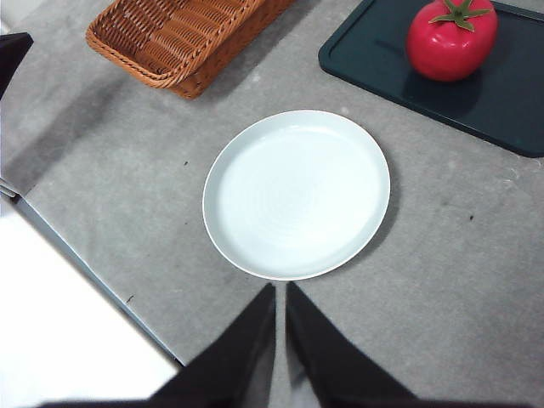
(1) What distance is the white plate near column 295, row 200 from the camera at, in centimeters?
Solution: 38.2 centimeters
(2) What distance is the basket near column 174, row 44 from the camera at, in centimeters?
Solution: 52.7 centimeters
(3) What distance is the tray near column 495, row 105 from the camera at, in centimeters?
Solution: 37.1 centimeters
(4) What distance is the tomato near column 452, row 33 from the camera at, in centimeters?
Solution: 34.6 centimeters
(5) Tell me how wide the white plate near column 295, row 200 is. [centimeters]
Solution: 18.4 centimeters
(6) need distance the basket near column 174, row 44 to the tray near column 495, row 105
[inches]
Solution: 15.9 inches
